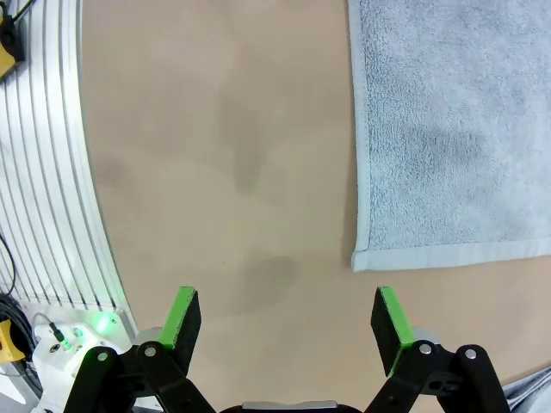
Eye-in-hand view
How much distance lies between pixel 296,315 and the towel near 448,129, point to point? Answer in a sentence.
That's roughly 16.0 centimetres.
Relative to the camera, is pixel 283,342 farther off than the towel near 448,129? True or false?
True
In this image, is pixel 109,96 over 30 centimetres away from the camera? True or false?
False
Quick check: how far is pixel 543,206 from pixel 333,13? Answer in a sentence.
It's about 20.4 centimetres.
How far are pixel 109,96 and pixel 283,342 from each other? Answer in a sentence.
It comes to 21.0 centimetres.
